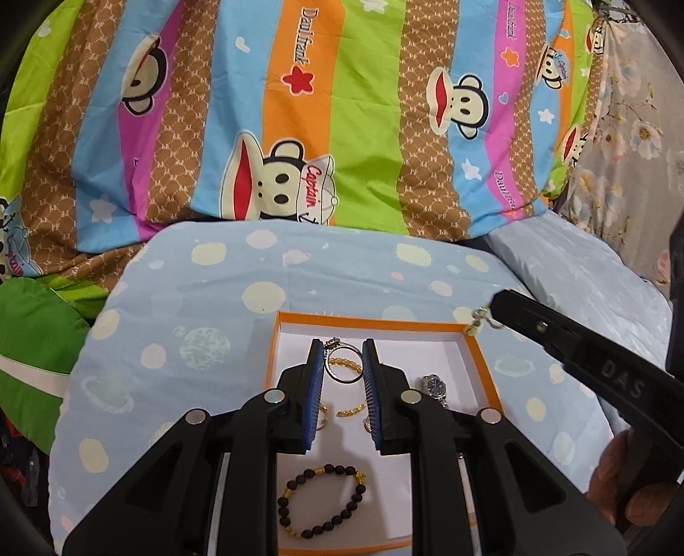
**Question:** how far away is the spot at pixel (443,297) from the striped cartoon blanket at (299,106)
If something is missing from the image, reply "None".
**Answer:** ~0.411 m

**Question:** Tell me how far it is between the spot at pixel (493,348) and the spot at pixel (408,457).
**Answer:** ~0.186 m

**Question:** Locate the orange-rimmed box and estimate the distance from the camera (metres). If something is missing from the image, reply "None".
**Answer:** (375,327), 0.260 m

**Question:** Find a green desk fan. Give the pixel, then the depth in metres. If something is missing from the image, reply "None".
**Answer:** None

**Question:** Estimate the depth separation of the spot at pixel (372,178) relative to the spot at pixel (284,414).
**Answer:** ~0.420 m

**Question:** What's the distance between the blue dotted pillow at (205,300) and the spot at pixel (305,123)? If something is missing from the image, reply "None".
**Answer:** ~0.356 m

